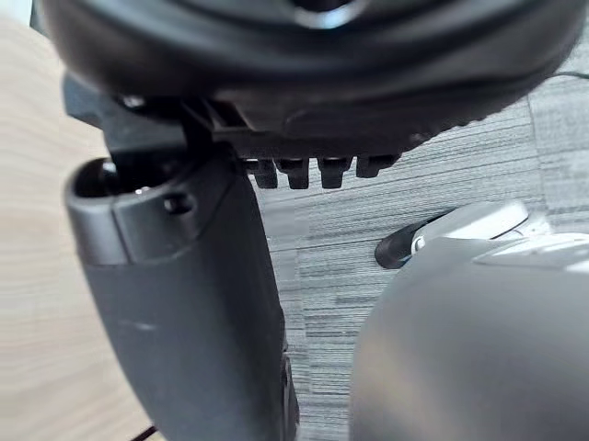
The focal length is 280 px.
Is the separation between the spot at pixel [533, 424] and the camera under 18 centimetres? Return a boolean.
true

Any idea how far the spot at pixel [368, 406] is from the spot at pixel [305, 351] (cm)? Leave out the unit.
58.1

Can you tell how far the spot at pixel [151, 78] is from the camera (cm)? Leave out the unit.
4.8

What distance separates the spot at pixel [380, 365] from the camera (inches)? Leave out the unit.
3.9

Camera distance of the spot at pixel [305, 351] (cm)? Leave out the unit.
62.8

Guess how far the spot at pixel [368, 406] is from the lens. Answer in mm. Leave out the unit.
93

